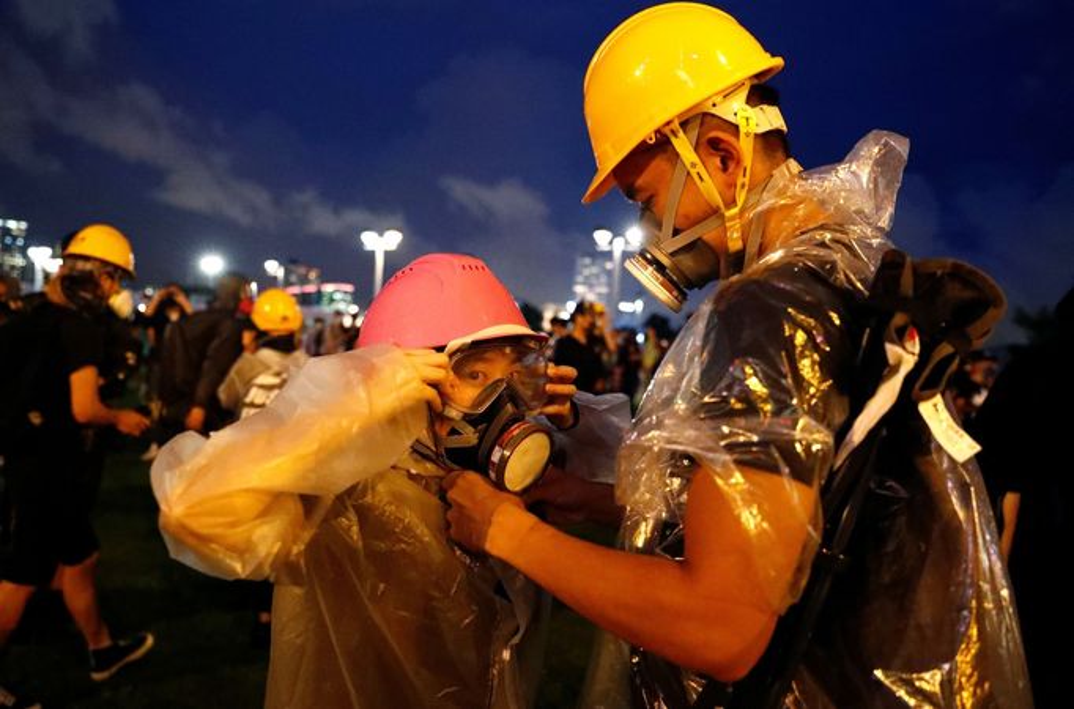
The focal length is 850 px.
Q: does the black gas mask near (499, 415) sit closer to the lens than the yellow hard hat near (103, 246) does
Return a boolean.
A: True
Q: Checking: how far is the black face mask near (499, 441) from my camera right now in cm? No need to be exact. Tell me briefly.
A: Maybe 139 cm.
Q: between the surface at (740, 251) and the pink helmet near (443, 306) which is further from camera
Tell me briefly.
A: The pink helmet near (443, 306), I'd say.
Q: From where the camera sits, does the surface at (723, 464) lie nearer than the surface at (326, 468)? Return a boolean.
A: True
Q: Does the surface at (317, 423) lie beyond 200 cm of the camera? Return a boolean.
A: False
